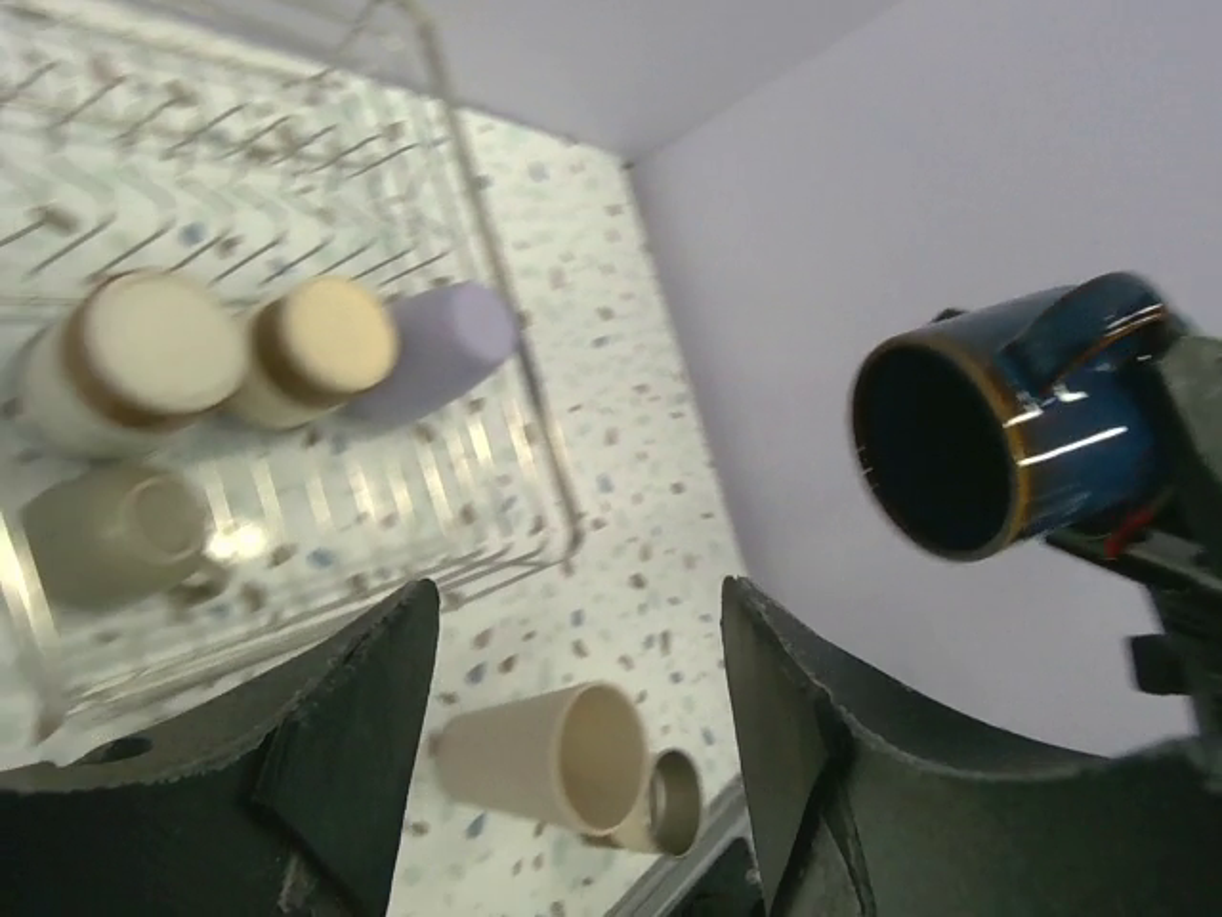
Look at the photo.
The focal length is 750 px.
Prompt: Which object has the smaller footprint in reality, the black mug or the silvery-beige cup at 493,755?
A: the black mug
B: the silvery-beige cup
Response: A

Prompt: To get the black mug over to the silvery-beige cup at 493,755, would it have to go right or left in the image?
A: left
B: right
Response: A

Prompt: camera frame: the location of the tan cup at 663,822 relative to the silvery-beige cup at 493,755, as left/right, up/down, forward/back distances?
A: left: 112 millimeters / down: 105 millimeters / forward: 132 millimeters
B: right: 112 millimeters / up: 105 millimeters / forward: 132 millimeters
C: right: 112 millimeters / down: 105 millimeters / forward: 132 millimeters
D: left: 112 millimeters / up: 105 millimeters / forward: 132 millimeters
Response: C

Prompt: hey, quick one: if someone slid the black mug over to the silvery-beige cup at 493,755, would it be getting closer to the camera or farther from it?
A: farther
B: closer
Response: A

